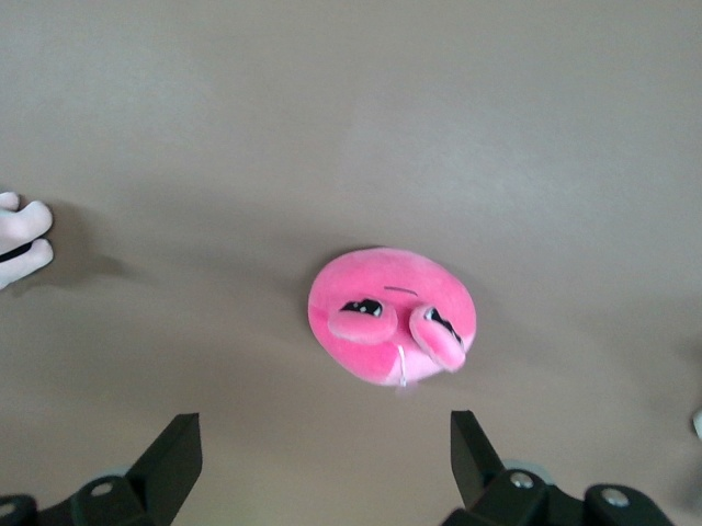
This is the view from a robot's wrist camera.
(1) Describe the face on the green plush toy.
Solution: The plush toy with the visible face is pink, not green, and it has dark eyes and a small curved line for a mouth.
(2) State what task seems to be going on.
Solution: Probably picking up a plush toy
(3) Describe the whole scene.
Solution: A round pink plush toy with a face lies on a plain, light greyish-beige surface, with two black gripper fingers at the bottom of the view. Part of a white, soft-looking object shows at the left edge, and a sliver of something pale is at the right edge. Soft shadows fall around the objects.
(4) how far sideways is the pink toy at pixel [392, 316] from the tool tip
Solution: 4.7 centimetres right.
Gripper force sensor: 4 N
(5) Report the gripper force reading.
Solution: 4 N
